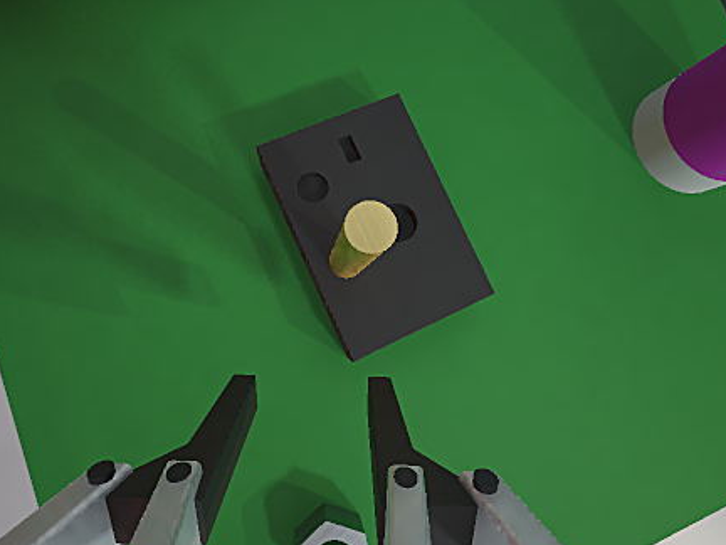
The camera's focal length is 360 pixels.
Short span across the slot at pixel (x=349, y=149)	0.5cm
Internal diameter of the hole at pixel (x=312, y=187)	1.2cm
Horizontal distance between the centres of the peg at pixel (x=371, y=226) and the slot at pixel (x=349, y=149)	4.4cm
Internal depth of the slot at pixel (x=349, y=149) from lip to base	0.4cm
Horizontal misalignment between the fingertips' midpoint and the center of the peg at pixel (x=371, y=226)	4.5cm
